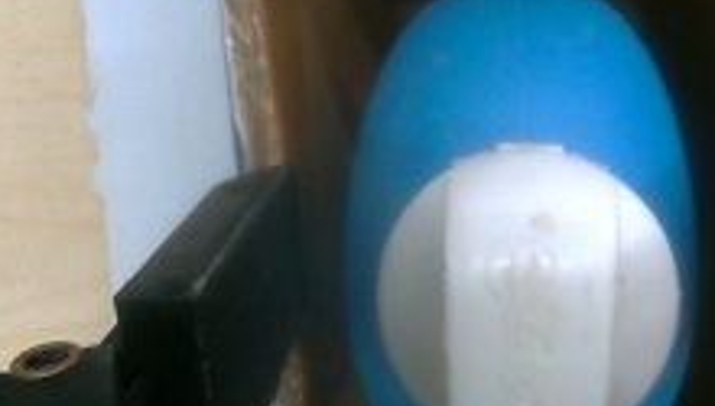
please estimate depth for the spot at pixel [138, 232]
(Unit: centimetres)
30.7 centimetres
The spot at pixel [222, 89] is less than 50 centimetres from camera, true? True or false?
True
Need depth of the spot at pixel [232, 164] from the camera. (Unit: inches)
11.6 inches
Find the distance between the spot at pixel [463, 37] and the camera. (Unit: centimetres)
9.6 centimetres
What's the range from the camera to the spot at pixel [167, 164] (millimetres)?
302 millimetres
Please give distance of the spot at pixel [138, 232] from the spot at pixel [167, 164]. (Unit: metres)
0.032 metres
